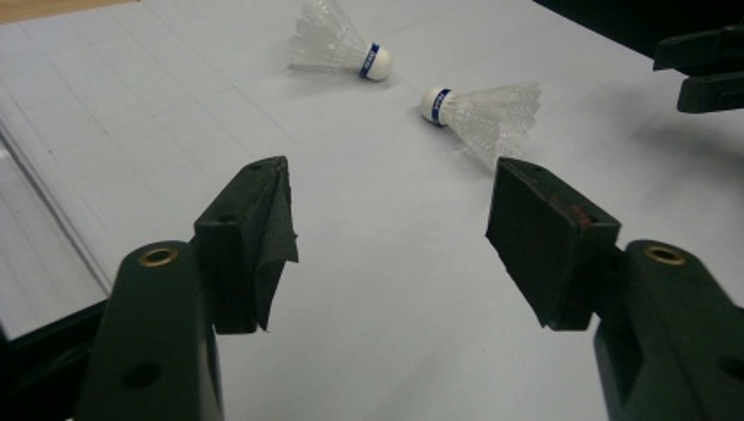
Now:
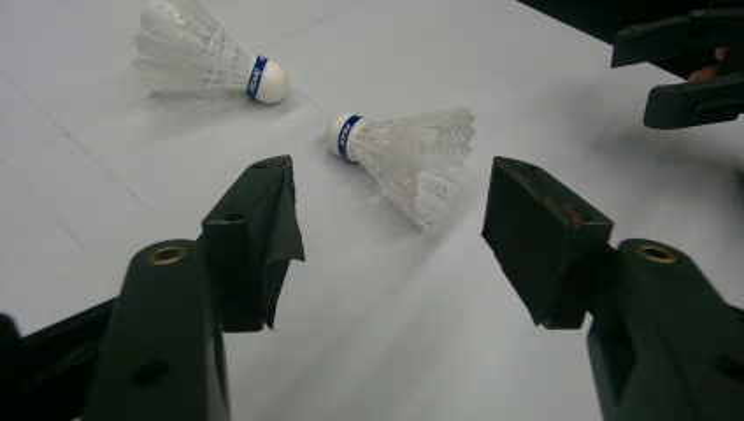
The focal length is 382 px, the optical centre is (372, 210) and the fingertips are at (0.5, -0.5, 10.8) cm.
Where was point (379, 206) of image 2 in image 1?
[460, 158]
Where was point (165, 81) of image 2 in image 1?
[305, 56]
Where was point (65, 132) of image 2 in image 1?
[234, 86]
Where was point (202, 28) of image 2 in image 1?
[340, 19]
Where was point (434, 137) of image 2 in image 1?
[506, 109]
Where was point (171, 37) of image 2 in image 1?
[319, 23]
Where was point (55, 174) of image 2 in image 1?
[230, 112]
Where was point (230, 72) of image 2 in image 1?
[350, 54]
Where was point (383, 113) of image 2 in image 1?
[467, 88]
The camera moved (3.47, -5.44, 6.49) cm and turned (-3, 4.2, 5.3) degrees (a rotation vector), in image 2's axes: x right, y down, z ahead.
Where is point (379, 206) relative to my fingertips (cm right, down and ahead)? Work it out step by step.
Same point in image 1: (460, 158)
Lens distortion: small
Corrected for the turn = (460, 158) rotated by (3, -4.2, -5.3) degrees = (426, 132)
Shift in y = 132 − 206 = -74 px
Pixels from centre = 132 − 210 = -78 px
Depth = (focal length × move down − pixels from centre × move ahead) / shift = (382 × (-5.44) − (-78) × 6.49) / (-74) = (-2078.08 − (-506.22)) / (-74) = -1571.86 / (-74) = 21.2 cm
Right of the camera = (x − centre x) × depth / focal length = (379 − 372) × 21.2 / 382 = 0.4 cm
Down from the camera = (y − centre y) × depth / focal length = (206 − 210) × 21.2 / 382 = -0.2 cm
From the fingertips = (right, down, depth) − fingertips = (0.4, -0.2, 21.2) − (0.5, -0.5, 10.8) = (-0.1, 0.3, 10.4) cm
Would closing now pinch that exact spot? no
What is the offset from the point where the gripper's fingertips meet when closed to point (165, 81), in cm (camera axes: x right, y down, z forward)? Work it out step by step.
Same point in image 1: (305, 56)
Lens distortion: small
Corrected for the turn = (305, 56) rotated by (3, -4.2, -5.3) degrees = (258, 38)
Shift in x = 258 − 165 = 93 px
Pixels from centre = 258 − 372 = -114 px
Depth = (focal length × move right − pixels from centre × move ahead) / shift = (382 × 3.47 − (-114) × 6.49) / 93 = (1325.54 − (-739.86)) / 93 = 2065.4 / 93 = 22.2 cm
Right of the camera = (x − centre x) × depth / focal length = (165 − 372) × 22.2 / 382 = -12.0 cm
Down from the camera = (y − centre y) × depth / focal length = (81 − 210) × 22.2 / 382 = -7.5 cm
From the fingertips = (right, down, depth) − fingertips = (-12.0, -7.5, 22.2) − (0.5, -0.5, 10.8) = (-12.5, -7.0, 11.4) cm
Would closing now pinch that exact spot? no
